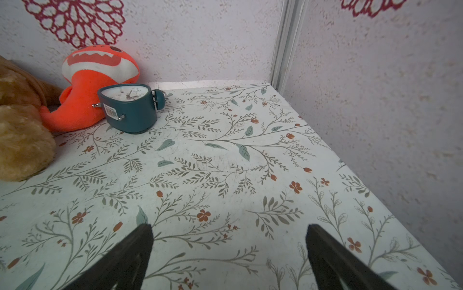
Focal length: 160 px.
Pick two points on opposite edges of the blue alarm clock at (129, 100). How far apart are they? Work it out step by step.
Real size ≈ 9.0 cm
Opposite edges: (119, 129), (136, 83)
Size in the image = √((136 - 119)² + (129 - 83)²) = 49 px
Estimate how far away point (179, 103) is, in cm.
37.6
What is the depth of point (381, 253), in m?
0.173
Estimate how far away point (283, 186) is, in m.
0.226
